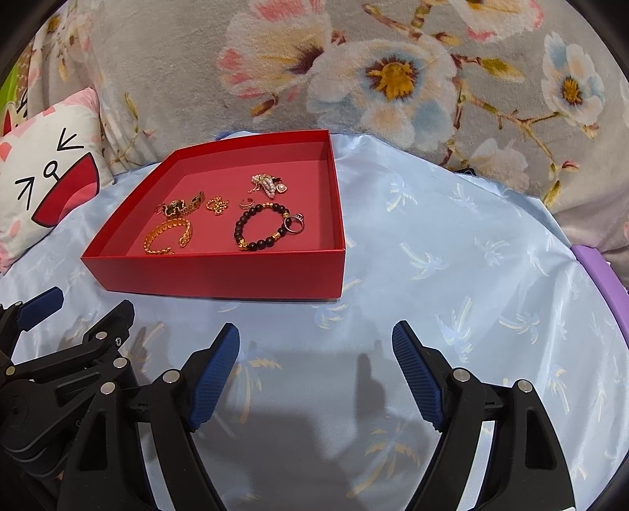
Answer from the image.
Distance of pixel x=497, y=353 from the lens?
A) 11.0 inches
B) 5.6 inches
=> B
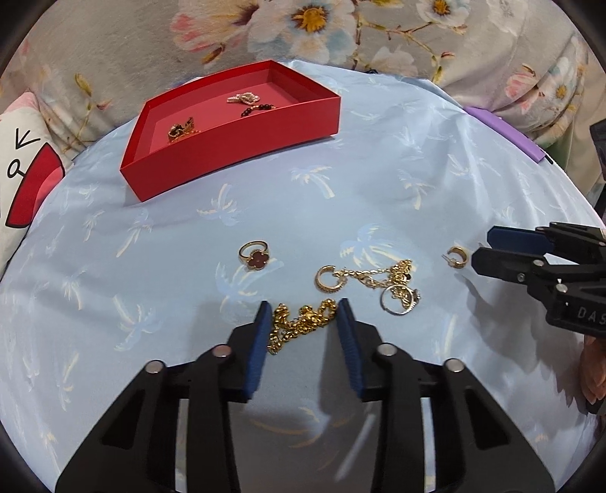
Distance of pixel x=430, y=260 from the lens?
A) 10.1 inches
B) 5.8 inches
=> B
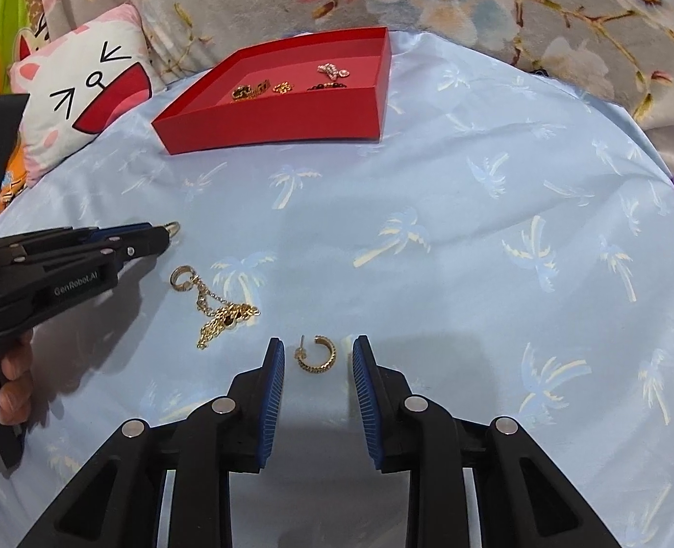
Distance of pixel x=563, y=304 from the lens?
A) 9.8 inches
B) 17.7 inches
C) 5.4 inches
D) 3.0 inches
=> C
